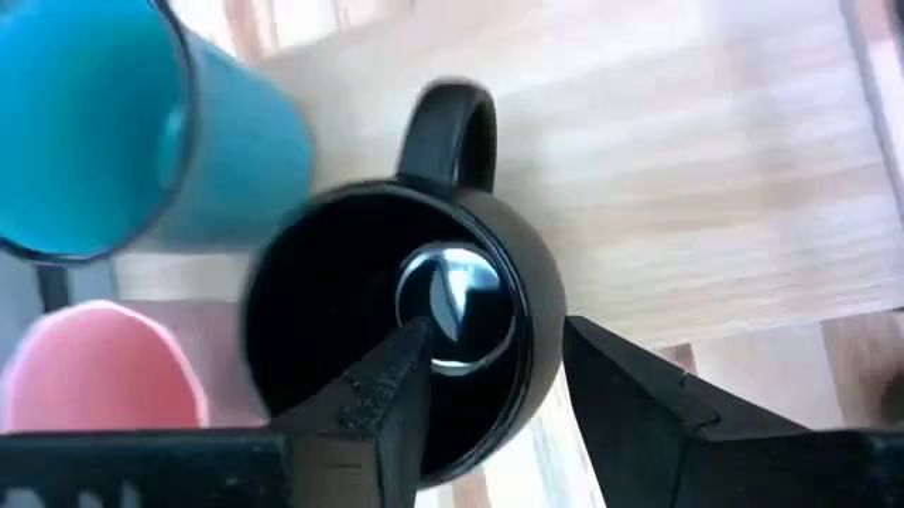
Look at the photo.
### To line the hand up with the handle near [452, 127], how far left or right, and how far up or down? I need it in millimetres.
left by 12 mm, up by 44 mm

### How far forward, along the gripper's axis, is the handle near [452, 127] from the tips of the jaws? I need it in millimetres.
55 mm

